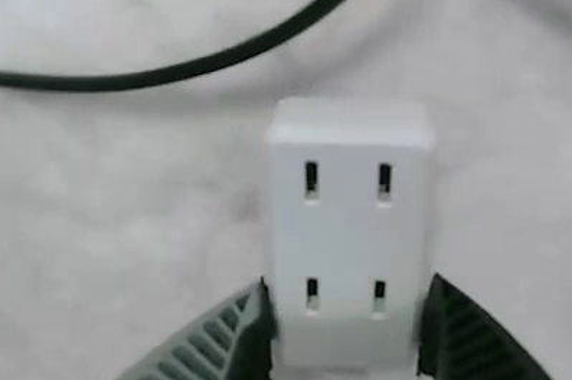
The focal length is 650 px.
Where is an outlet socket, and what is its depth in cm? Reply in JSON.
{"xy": [347, 184], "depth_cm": 10.3}
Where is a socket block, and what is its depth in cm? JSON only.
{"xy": [347, 228], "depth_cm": 10.6}
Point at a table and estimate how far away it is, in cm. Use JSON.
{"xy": [35, 271], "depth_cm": 15.0}
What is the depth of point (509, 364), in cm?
9.9
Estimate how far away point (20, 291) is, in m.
0.152
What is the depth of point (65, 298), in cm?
15.2
